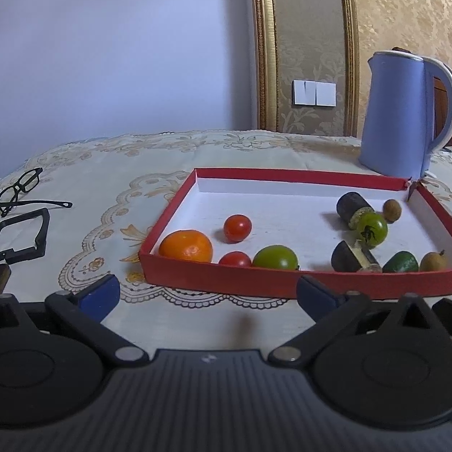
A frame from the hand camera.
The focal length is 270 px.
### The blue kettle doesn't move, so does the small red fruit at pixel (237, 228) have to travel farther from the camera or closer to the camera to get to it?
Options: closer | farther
farther

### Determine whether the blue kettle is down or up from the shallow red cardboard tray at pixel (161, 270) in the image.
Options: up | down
up

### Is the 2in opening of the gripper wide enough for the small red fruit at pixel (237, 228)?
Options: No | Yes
Yes

